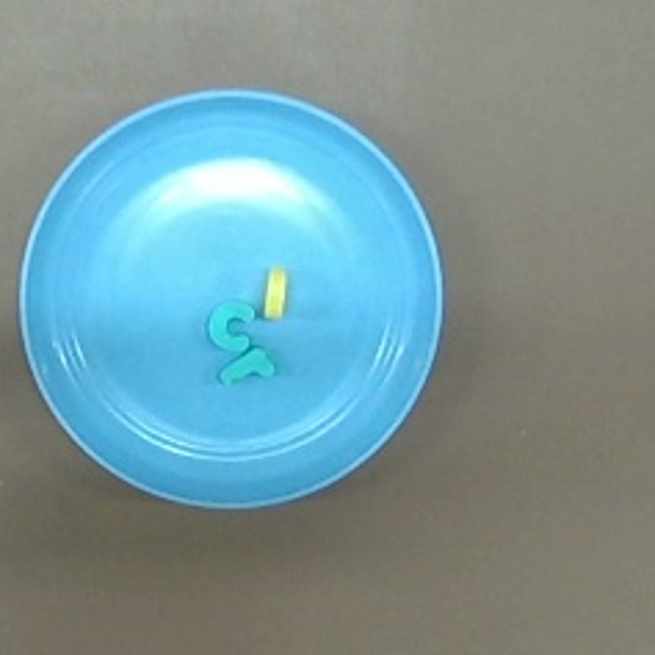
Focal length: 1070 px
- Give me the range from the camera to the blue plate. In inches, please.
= 20.6
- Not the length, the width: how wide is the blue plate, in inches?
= 7.8
